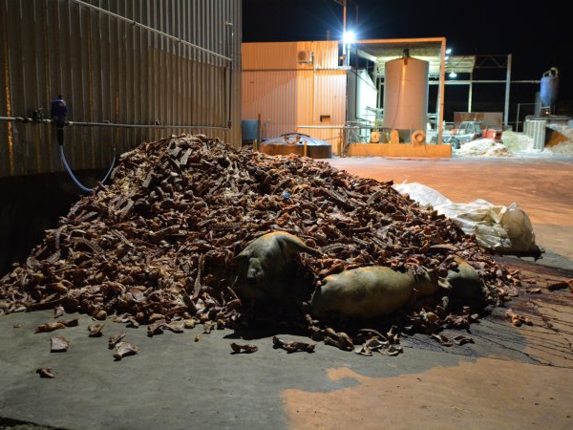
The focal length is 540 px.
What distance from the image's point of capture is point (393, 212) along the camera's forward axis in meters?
6.32

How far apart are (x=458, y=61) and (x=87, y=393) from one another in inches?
1408

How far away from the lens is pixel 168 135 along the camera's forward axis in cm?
878

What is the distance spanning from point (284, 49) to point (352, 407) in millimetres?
26108

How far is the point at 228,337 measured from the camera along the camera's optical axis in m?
4.32

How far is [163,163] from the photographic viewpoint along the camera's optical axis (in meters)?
6.80

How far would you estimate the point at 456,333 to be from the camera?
15.2 feet

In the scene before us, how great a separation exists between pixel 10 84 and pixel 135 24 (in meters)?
2.57

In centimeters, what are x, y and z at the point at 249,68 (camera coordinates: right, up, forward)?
(-192, 765, 2841)

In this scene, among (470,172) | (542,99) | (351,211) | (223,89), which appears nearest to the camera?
(351,211)

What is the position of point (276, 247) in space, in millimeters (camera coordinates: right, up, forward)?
(-84, -269, 4582)

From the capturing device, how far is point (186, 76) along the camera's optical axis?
9.27 metres

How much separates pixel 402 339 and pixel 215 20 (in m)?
7.72

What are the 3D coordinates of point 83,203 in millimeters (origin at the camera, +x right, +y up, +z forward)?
(-2421, 142, 6503)

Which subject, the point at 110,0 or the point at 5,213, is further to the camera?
the point at 110,0

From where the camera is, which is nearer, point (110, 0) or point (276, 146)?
point (110, 0)

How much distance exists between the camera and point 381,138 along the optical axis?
28.0 m

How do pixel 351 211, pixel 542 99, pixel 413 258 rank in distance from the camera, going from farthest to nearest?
pixel 542 99, pixel 351 211, pixel 413 258

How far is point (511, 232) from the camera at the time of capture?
298 inches

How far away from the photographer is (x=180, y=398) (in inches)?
128

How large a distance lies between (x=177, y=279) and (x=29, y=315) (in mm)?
1302

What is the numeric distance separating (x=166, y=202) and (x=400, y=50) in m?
23.2
